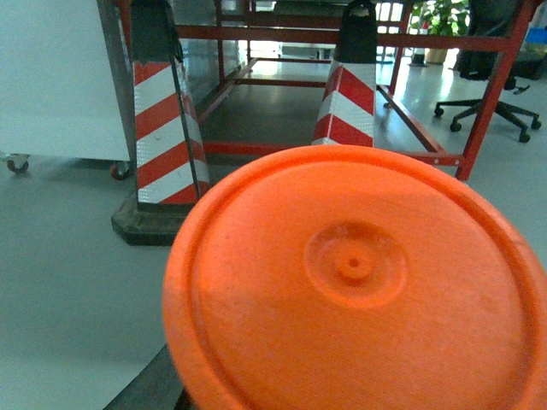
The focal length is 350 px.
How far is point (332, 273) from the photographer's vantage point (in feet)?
0.264

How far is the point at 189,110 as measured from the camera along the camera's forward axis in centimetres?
100.6

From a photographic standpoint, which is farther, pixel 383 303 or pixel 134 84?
pixel 134 84

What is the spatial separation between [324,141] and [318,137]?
54 mm

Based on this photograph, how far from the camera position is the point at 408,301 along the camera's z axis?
77 mm

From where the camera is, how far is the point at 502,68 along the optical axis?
1.158 m

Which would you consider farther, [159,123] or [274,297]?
[159,123]

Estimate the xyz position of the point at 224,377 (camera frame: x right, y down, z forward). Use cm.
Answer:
(-1.1, 3.4, 7.0)

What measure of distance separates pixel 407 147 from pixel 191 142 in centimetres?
125.9

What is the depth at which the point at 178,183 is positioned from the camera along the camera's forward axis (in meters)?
1.029

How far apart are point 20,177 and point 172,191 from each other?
2.828ft

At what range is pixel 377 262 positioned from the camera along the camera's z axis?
8.1 cm

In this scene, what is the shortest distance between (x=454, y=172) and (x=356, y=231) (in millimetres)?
1634

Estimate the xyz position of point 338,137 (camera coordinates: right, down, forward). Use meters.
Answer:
(0.171, -0.219, 0.997)

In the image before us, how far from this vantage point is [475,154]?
4.409ft

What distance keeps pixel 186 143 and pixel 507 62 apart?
42.84 inches

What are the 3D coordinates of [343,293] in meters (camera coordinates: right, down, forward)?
(0.015, 0.018, 0.078)

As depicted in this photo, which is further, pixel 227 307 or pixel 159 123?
pixel 159 123

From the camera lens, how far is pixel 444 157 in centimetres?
135.1

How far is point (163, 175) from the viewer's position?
1017mm
